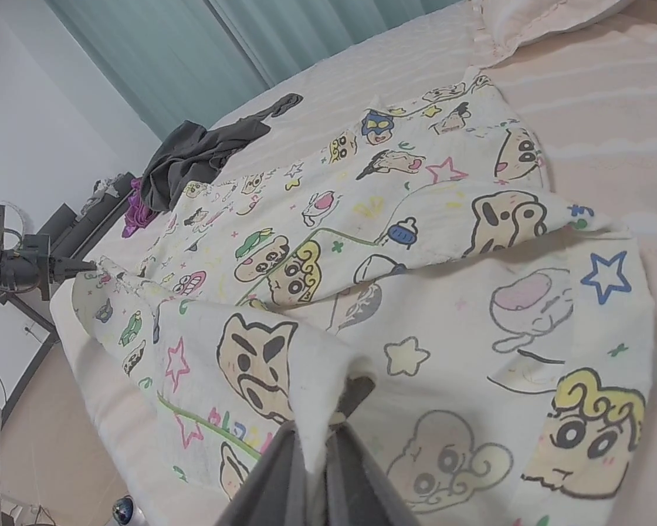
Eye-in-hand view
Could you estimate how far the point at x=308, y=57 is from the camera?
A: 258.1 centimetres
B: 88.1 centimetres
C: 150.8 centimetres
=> C
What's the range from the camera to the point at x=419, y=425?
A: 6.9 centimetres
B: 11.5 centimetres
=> B
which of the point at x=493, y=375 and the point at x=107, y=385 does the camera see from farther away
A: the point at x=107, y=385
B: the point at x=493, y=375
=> A
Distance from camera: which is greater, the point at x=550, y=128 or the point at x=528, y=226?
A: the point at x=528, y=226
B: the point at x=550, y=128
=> B
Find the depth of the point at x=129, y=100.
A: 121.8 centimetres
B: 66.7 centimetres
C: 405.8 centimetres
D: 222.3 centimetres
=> D
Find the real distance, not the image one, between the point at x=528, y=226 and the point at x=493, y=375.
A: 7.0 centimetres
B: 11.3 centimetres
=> A
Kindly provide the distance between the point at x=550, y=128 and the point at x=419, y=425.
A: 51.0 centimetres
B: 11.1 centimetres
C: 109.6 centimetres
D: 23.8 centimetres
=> D
